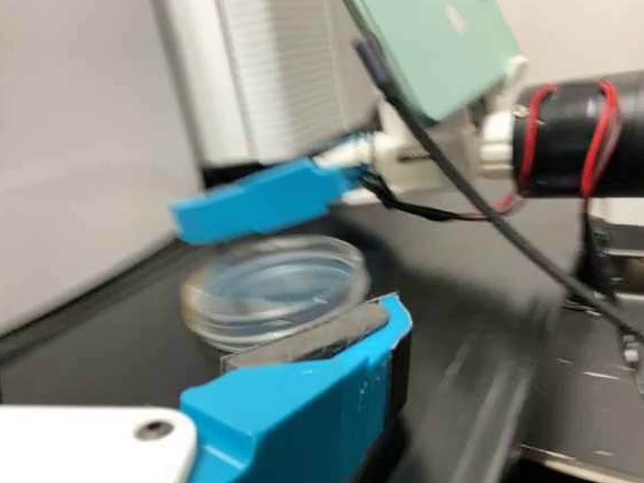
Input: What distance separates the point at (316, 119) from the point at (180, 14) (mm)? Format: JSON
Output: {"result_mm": 127}
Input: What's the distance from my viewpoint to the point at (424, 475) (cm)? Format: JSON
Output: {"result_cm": 13.9}
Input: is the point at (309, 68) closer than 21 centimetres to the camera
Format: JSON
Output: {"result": false}
